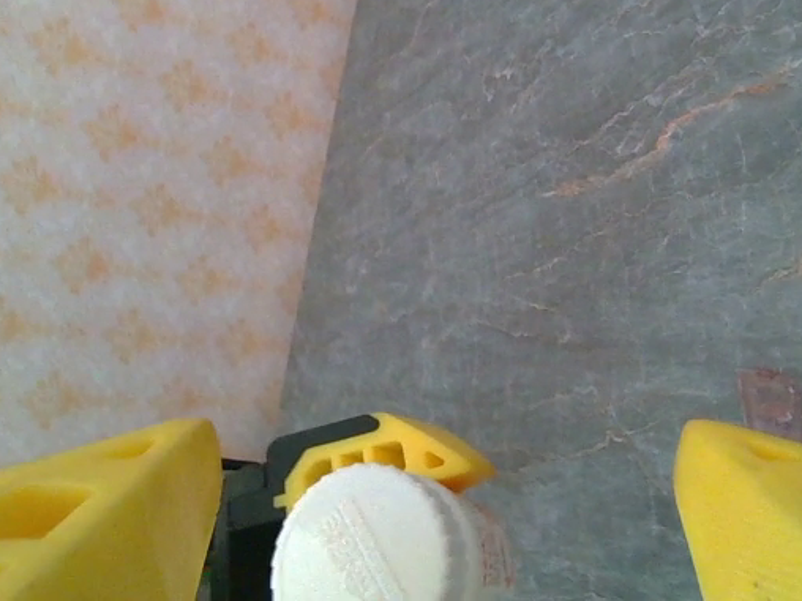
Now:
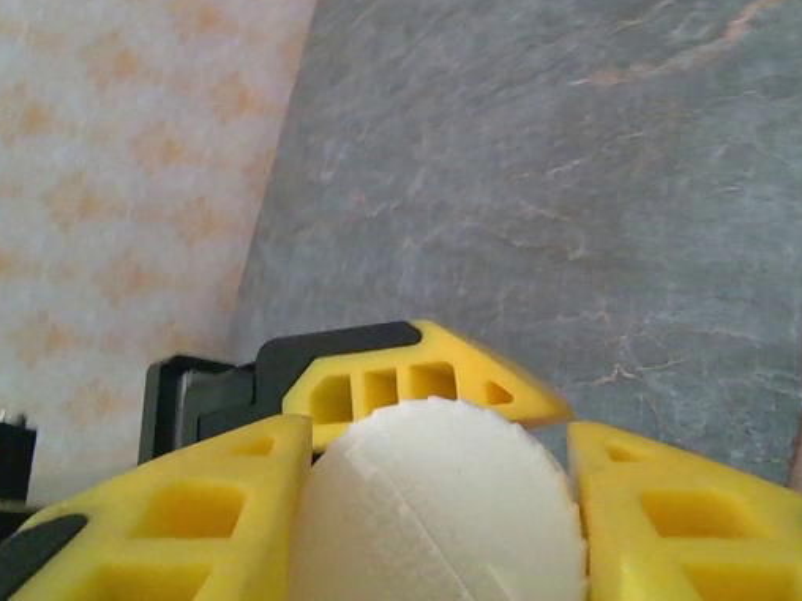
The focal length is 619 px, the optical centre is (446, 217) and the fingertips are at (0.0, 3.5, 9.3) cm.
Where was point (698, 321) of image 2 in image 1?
[666, 385]
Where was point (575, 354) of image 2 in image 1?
[573, 426]
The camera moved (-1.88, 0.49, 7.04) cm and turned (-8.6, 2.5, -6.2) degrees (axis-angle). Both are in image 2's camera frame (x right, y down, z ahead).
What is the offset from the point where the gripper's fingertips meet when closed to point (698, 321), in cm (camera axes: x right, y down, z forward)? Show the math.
Same point in image 1: (666, 385)
Lens distortion: small
Without the rotation = (666, 385) rotated by (8.6, -2.5, 6.2) degrees = (616, 307)
Parallax in x = 616 - 698 = -82 px
Pixels from centre = 616 - 446 = 170 px
Depth = (focal length · move right - pixels from centre · move ahead) / parallax = (619 · (-1.88) - 170 · 7.04) / (-82) = (-1163.72 - 1196.8) / (-82) = -2360.52 / (-82) = 28.8 cm
Right of the camera = (x - centre x) · depth / focal length = (698 - 446) · 28.8 / 619 = 11.7 cm
Down from the camera = (y - centre y) · depth / focal length = (321 - 217) · 28.8 / 619 = 4.8 cm
From the fingertips = (right, down, depth) - fingertips = (11.7, 4.8, 28.8) - (0.0, 3.5, 9.3) = (11.7, 1.3, 19.5) cm
Would the fingertips close on that exact spot? no
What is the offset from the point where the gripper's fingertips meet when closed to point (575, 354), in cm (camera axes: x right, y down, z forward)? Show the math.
Same point in image 1: (573, 426)
Lens distortion: small
Without the rotation = (573, 426) rotated by (8.6, -2.5, 6.2) degrees = (523, 336)
Parallax in x = 523 - 575 = -52 px
Pixels from centre = 523 - 446 = 77 px
Depth = (focal length · move right - pixels from centre · move ahead) / parallax = (619 · (-1.88) - 77 · 7.04) / (-52) = (-1163.72 - 542.08) / (-52) = -1705.8 / (-52) = 32.8 cm
Right of the camera = (x - centre x) · depth / focal length = (575 - 446) · 32.8 / 619 = 6.8 cm
Down from the camera = (y - centre y) · depth / focal length = (354 - 217) · 32.8 / 619 = 7.3 cm
From the fingertips = (right, down, depth) - fingertips = (6.8, 7.3, 32.8) - (0.0, 3.5, 9.3) = (6.8, 3.8, 23.5) cm
Would the fingertips close on that exact spot? no
